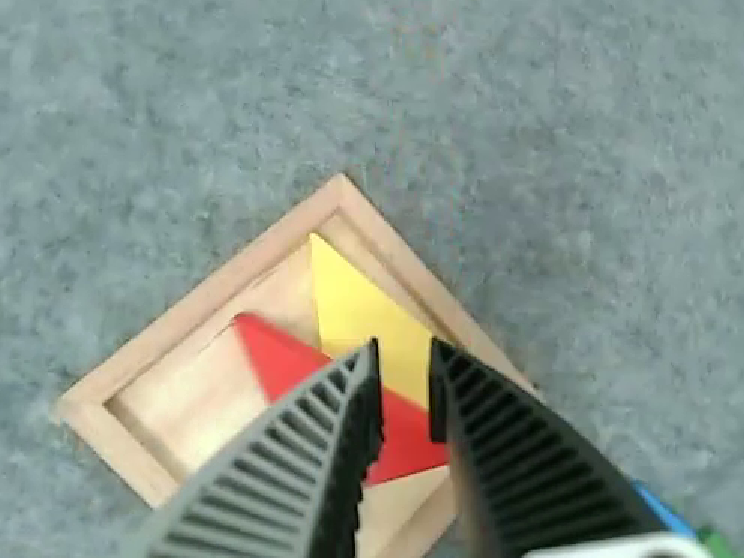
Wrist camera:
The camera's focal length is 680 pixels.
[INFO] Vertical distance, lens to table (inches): 9.2
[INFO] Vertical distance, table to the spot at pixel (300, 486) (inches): 5.4
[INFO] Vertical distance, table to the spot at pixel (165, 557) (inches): 5.7
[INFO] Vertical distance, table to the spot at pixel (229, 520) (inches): 5.6
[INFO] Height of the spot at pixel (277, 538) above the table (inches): 5.7
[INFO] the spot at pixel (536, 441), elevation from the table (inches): 5.7
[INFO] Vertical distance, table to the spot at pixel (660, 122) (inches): 0.0
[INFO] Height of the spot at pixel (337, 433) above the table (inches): 5.1
